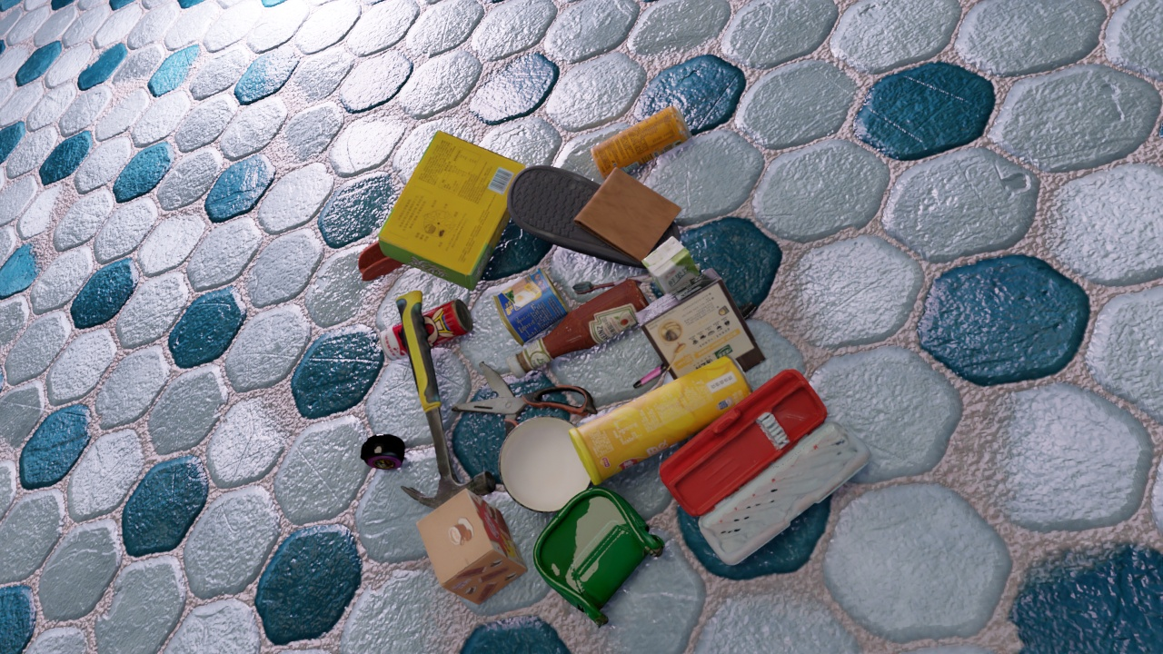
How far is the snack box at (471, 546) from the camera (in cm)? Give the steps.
Edges: (439, 505), (499, 590)
True span ≈ 12.6 cm
Span in pixels = √((499 - 439)² + (590 - 505)²) = 104 px
Focal length ≈ 830 px
Distance from the camera = focal length × true span / span in pixels = 830 × 12.6 / 104 = 100.6 cm
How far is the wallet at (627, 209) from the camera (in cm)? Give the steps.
Edges: (594, 194), (664, 239)
True span ≈ 11.5 cm
Span in pixels = √((664 - 594)² + (239 - 194)²) = 83 px
Distance from the camera = focal length × true span / span in pixels = 830 × 11.5 / 83 = 115.0 cm
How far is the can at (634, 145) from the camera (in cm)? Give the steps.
Edges: (596, 166), (684, 119)
True span ≈ 14.9 cm
Span in pixels = √((684 - 596)² + (166 - 119)²) = 100 px
Distance from the camera = focal length × true span / span in pixels = 830 × 14.9 / 100 = 123.7 cm
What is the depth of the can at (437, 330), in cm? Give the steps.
Edges: (382, 349), (470, 312)
True span ≈ 14.2 cm
Span in pixels = √((470 - 382)² + (349 - 312)²) = 95 px
Distance from the camera = focal length × true span / span in pixels = 830 × 14.2 / 95 = 124.1 cm
